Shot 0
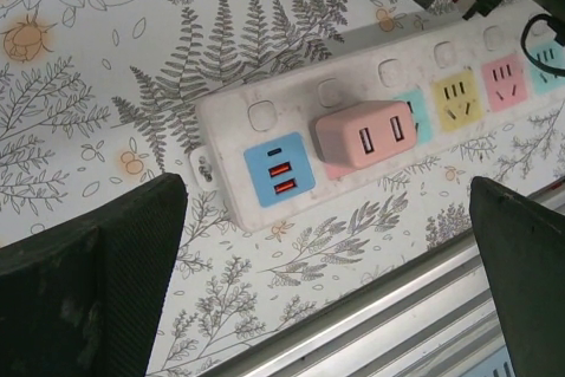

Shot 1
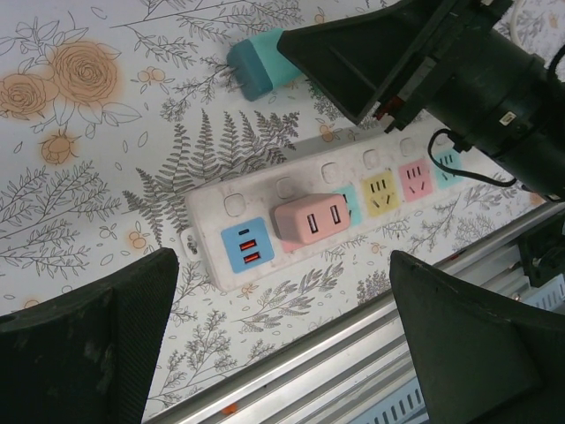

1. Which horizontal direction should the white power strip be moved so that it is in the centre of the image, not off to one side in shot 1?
left
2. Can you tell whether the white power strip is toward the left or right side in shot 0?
right
